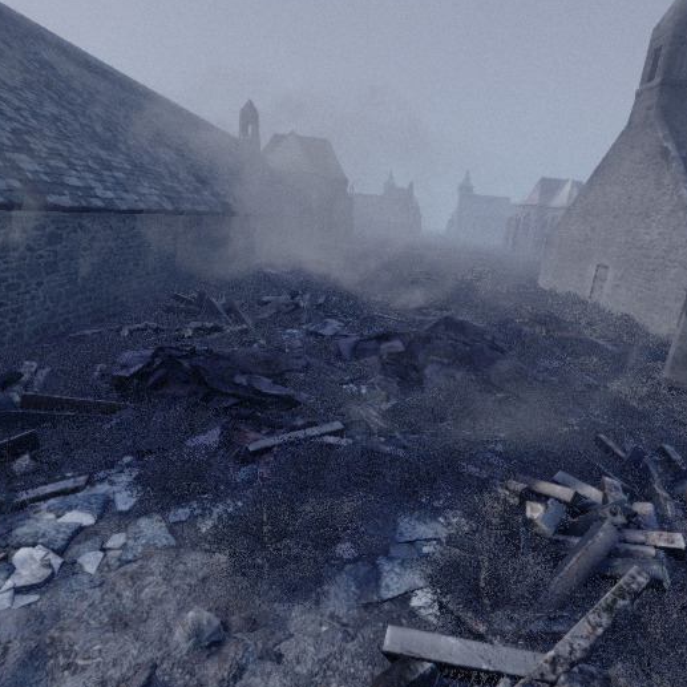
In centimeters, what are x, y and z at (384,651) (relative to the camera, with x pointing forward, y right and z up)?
(305, 30, -222)

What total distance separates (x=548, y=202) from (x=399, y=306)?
2524 inches

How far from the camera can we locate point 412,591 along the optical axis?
374cm

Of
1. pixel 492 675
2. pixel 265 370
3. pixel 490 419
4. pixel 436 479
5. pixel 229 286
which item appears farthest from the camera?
pixel 229 286

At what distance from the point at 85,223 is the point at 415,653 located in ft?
37.8

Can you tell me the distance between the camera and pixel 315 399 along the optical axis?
22.6 feet

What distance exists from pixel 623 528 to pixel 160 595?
444 centimetres

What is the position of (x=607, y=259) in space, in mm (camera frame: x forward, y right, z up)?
(19515, 12571, 3980)

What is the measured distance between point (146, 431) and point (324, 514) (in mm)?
2778

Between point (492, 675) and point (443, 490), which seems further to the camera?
point (443, 490)

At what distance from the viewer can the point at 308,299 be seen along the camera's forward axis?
13.6 m

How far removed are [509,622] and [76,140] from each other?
1504cm

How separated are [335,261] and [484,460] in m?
21.0

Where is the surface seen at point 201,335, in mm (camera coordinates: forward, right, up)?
(9909, -3224, 185)

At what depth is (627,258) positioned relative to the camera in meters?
17.8

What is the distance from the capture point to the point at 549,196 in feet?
222

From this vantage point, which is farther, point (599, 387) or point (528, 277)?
point (528, 277)

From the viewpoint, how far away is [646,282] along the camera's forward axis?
16180mm

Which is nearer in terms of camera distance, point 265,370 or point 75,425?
point 75,425

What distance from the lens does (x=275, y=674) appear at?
301cm

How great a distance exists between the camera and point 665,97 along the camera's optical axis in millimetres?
16913

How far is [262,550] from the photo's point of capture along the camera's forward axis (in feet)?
12.8

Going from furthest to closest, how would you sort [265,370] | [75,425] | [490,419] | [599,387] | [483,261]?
[483,261], [599,387], [265,370], [490,419], [75,425]
